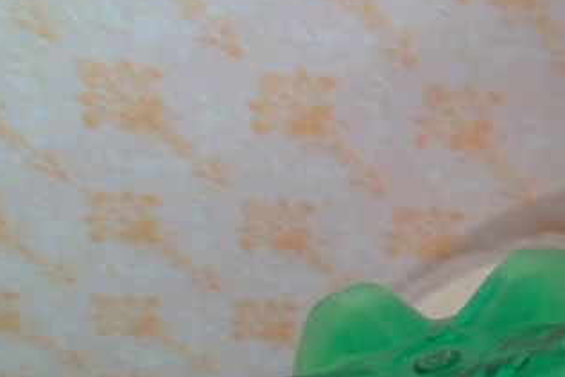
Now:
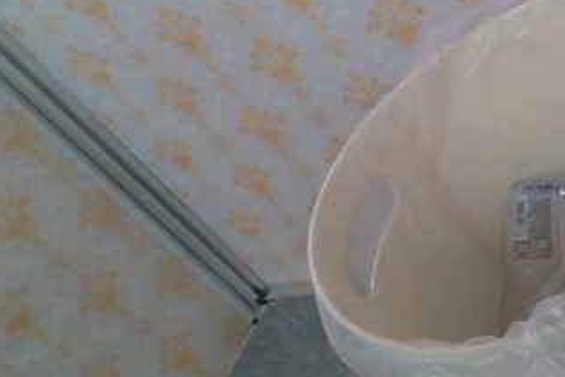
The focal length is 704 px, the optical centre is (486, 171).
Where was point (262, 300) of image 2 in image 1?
out of view
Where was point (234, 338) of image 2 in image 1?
out of view
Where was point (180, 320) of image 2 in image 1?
out of view
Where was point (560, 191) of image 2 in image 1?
out of view
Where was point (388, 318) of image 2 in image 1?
out of view
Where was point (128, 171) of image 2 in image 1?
out of view
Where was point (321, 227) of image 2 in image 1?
out of view
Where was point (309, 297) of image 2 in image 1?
out of view
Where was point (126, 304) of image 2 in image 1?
out of view
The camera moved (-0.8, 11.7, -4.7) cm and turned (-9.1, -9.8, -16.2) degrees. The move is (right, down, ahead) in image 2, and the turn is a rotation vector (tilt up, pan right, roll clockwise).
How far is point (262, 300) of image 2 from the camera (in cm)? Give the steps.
Match in image 1: out of view, so can't triangulate
Depth ≈ 93.9 cm
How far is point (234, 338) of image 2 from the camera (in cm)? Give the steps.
Match in image 1: out of view, so can't triangulate
Depth ≈ 92.6 cm
